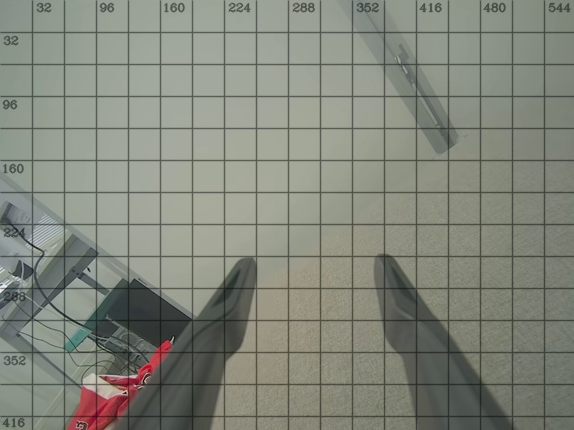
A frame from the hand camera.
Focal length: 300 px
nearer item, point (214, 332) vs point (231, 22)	Point (214, 332).
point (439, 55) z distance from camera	657 mm.
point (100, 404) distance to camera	539 mm.
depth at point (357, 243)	416 mm.
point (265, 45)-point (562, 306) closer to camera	Point (562, 306).
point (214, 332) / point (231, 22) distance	763 mm.
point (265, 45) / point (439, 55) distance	390 mm.
